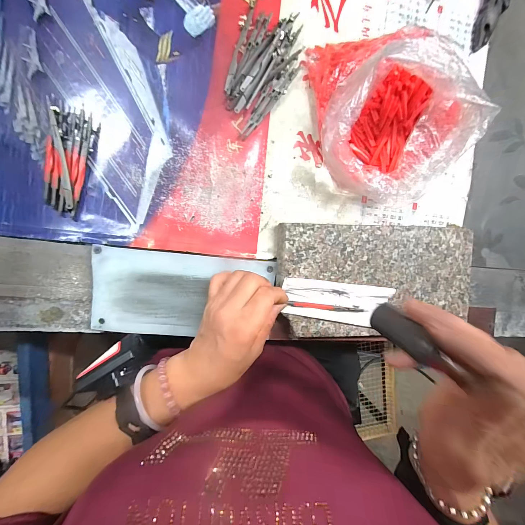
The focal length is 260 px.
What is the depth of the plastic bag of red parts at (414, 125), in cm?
26.5
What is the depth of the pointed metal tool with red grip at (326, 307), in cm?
29.1
